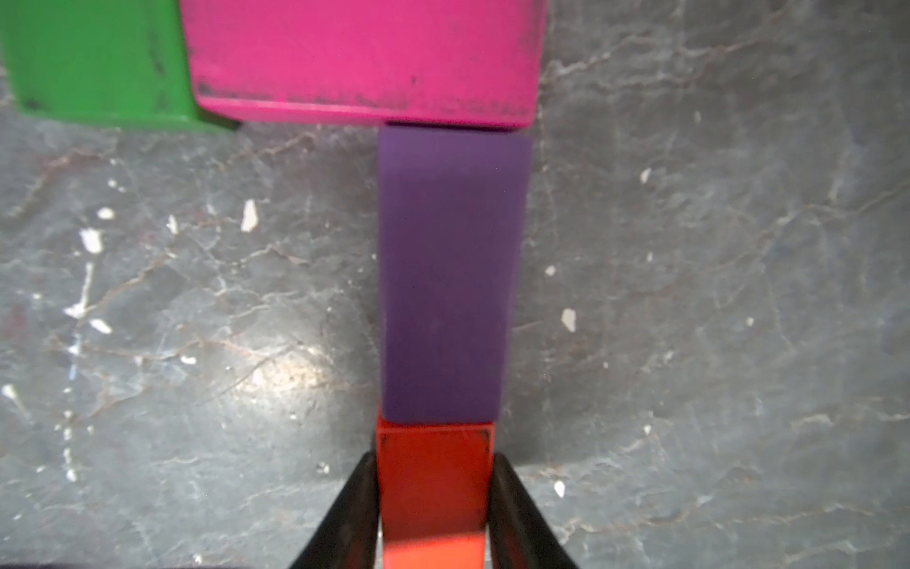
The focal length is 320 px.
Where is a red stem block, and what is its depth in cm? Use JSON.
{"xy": [432, 488], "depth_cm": 8.1}
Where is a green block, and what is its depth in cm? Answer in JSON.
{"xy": [98, 59], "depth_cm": 5.2}
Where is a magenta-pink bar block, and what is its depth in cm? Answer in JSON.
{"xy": [364, 54], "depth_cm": 5.4}
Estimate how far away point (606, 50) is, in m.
0.070
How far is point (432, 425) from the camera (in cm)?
7.6
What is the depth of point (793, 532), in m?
0.119
